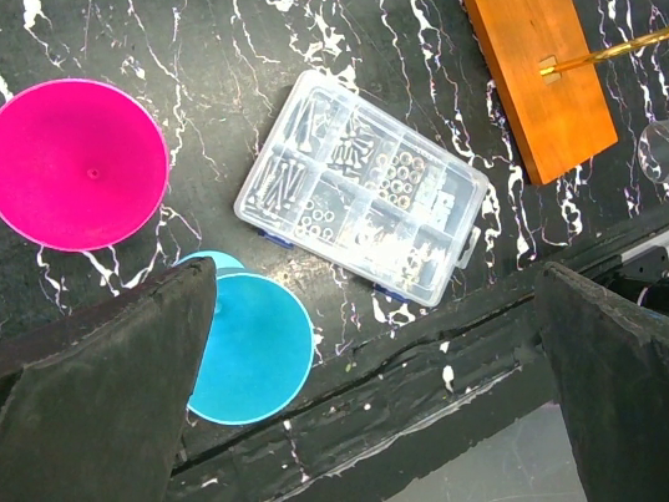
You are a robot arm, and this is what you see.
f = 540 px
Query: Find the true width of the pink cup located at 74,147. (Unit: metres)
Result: 0.082
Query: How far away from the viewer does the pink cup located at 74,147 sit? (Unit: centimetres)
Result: 32.7
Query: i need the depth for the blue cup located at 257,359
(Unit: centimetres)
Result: 33.0
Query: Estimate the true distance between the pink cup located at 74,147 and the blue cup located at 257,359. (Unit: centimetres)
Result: 17.1
